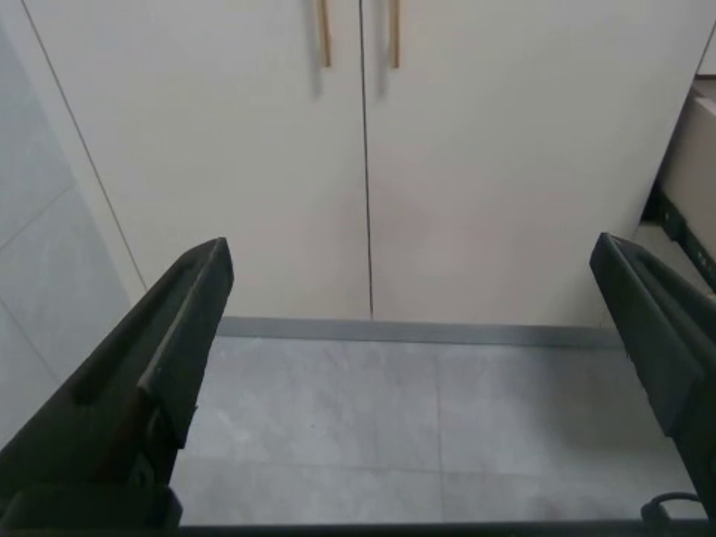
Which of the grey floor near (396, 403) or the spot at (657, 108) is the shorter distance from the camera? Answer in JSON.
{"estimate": "spot at (657, 108)"}
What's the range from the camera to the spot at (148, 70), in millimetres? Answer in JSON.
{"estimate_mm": 652}
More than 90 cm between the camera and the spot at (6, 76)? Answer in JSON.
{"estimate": false}
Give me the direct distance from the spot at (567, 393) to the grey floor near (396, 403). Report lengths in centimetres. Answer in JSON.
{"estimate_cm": 33.9}
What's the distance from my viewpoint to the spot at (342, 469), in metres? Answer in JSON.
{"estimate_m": 0.845}
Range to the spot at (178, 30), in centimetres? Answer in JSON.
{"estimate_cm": 61.5}
